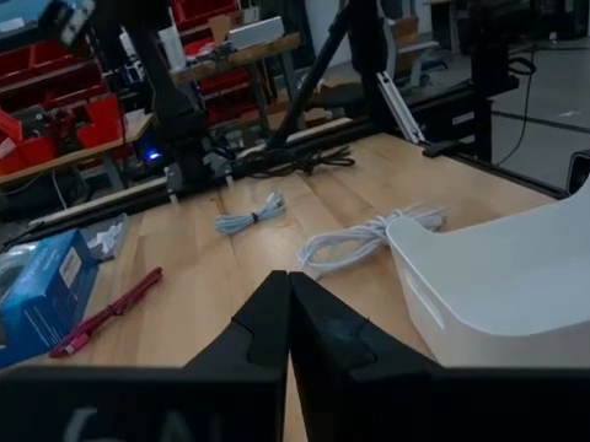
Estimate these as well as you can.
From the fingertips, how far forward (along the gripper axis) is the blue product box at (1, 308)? The blue product box at (1, 308): 24.5 cm.
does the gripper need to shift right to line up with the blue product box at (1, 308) nope
